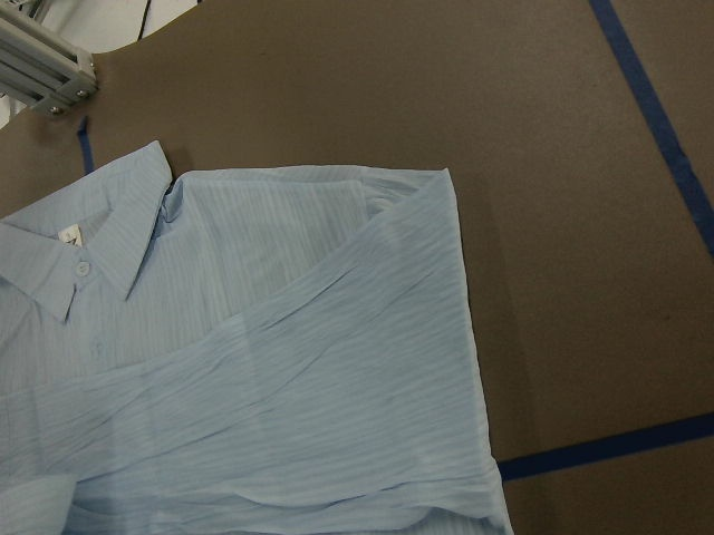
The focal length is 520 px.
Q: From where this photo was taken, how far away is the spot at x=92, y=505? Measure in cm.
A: Roughly 37.1 centimetres.
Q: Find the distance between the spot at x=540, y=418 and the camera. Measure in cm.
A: Roughly 26.8 centimetres.
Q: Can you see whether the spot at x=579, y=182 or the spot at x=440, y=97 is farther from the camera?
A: The spot at x=440, y=97.
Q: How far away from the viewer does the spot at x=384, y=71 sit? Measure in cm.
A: Roughly 34.7 centimetres.
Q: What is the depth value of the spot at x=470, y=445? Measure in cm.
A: Roughly 26.6 centimetres.
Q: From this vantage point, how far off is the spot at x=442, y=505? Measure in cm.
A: Roughly 26.4 centimetres.
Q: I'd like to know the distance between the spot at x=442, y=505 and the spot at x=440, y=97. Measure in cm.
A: Roughly 23.8 centimetres.
